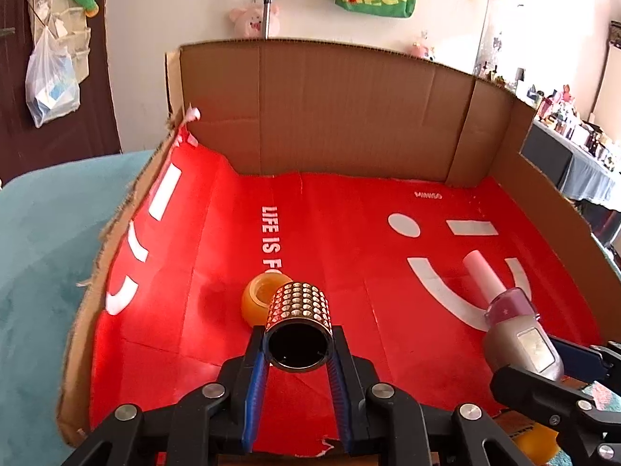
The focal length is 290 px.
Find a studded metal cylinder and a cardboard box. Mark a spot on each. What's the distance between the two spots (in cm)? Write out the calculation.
Studded metal cylinder: pixel (304, 310), depth ≈ 10.4 cm
Cardboard box: pixel (281, 105), depth ≈ 23.5 cm
Difference in the image plane ≈ 15.8 cm
Depth difference = 23.5 − 10.4 = 13.1 cm
Straight-line distance = √(difference in the image plane² + depth difference²) = √(15.8² + 13.1²) = 20.5 cm
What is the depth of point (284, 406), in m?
0.136
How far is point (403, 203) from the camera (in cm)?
27.4
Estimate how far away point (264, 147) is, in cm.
26.5
